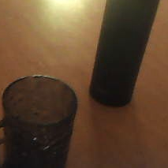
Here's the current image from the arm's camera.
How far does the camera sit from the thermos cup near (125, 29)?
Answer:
45.1 cm
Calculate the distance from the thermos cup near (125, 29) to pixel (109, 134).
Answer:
14.0 cm
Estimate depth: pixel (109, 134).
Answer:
47.9 cm
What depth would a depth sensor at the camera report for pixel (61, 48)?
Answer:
62.7 cm
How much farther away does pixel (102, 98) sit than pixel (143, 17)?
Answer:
8.2 cm
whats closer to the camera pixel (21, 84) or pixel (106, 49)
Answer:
Pixel (21, 84)
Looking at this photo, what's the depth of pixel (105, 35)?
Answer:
47.5 cm
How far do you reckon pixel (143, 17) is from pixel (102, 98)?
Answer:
13.9 cm
